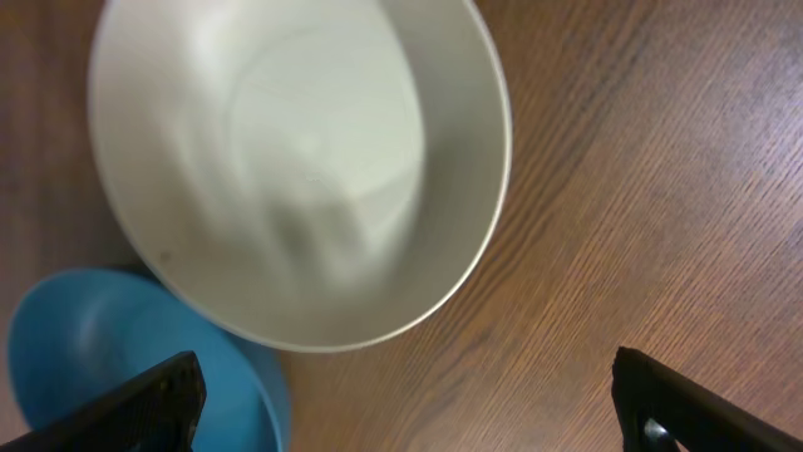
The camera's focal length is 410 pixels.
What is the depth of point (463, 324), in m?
0.24
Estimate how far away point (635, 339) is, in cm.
22.0
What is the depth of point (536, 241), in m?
0.22
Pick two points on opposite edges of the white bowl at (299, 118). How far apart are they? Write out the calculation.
Physical span ~ 19.9 cm
Opposite edges: (102, 175), (507, 175)
Apparent span = 507 - 102 = 405 px
